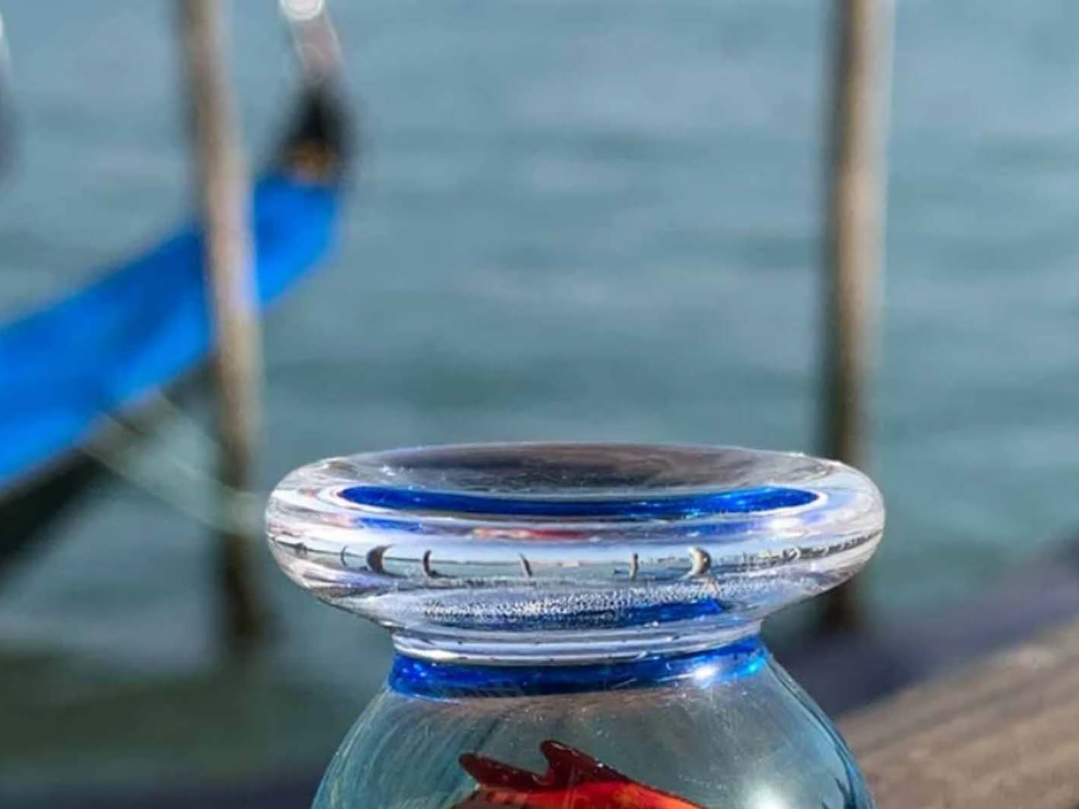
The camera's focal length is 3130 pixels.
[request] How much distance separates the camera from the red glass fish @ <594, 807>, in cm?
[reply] Looks like 22.6 centimeters.
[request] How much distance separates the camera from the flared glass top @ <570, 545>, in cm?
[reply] Looks like 22.3 centimeters.
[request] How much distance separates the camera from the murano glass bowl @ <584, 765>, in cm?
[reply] Looks like 22.6 centimeters.
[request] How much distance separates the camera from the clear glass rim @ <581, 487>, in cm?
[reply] Looks like 23.3 centimeters.
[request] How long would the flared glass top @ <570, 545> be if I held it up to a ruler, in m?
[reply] Around 0.044 meters long.
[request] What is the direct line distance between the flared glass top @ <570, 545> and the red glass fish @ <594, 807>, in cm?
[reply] 1.9 centimeters or so.
